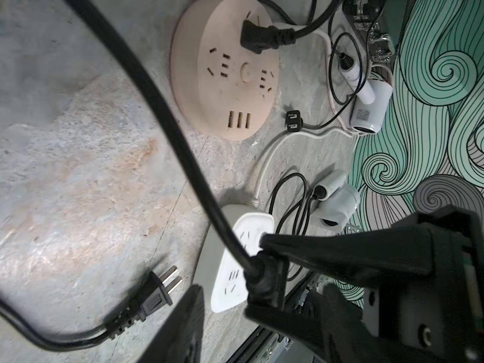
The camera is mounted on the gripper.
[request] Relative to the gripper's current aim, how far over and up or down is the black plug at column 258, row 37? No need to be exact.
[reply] 0 centimetres left / 7 centimetres up
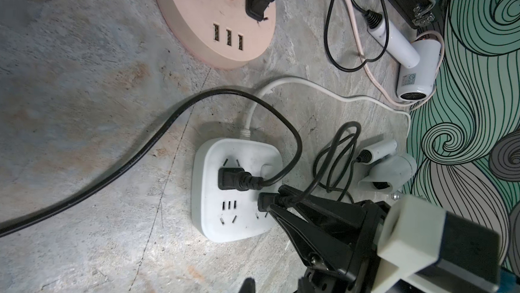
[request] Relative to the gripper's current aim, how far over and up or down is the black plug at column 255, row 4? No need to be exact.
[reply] 2 centimetres left / 13 centimetres up
